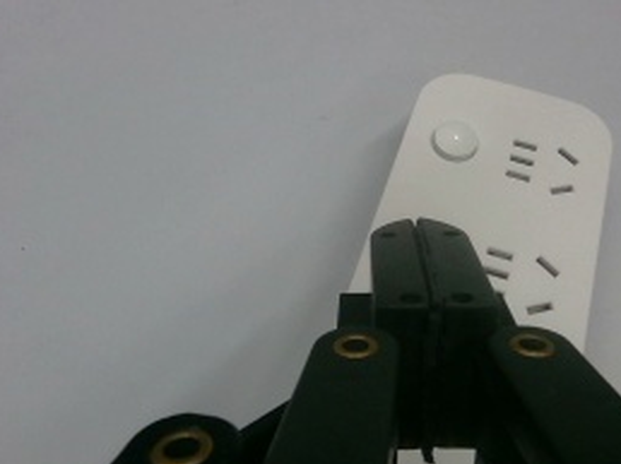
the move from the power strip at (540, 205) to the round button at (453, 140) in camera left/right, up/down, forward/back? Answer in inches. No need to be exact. Left by 1 inch / up by 1 inch / forward by 0 inches
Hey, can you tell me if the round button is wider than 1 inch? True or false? False
